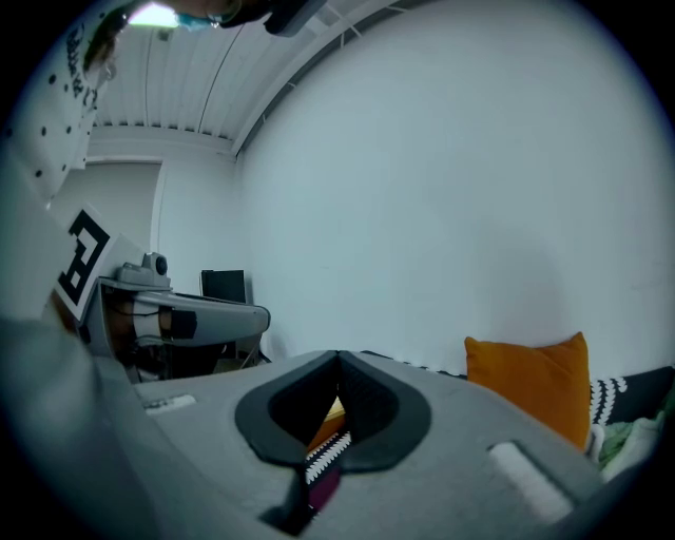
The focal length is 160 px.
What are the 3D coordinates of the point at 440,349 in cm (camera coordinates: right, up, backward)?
(32.1, -24.9, -42.8)

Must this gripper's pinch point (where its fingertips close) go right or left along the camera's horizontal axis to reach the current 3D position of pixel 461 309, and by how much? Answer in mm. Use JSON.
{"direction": "right", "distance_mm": 361}

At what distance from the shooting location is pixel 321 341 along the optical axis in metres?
0.82

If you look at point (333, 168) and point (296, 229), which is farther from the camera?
point (296, 229)

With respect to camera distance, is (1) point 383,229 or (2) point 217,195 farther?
(2) point 217,195

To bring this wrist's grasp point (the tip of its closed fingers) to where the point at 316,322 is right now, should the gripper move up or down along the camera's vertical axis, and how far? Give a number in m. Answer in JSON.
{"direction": "down", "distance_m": 0.220}

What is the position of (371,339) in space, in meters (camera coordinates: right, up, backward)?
(0.130, -0.271, -0.604)

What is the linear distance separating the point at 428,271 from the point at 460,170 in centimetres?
32.5

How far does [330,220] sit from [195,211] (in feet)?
5.99

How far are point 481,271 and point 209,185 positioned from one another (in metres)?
2.53

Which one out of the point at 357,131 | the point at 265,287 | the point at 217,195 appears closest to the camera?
the point at 357,131

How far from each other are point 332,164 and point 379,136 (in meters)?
0.25

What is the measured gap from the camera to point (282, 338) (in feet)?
3.69

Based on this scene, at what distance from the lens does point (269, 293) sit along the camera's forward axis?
46.96 inches

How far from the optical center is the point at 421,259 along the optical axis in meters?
0.47

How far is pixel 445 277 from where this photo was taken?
0.42 meters

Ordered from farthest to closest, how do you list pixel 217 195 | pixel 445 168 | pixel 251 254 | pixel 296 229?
pixel 217 195 > pixel 251 254 > pixel 296 229 > pixel 445 168

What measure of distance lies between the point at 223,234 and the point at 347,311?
1.84 meters

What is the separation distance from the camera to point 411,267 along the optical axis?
489 millimetres

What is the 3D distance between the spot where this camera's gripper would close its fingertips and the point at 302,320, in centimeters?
87.1

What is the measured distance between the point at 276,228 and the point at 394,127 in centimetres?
90.9

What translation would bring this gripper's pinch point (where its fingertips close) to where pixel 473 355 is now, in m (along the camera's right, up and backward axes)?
(0.334, -0.154, -0.188)

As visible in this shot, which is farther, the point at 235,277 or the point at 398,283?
the point at 235,277

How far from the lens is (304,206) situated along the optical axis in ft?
2.75

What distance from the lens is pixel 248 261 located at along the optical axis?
1488mm

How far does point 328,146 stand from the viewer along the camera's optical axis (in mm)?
692

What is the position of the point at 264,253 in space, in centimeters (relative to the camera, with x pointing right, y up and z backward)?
(-60.6, 14.3, -121.2)
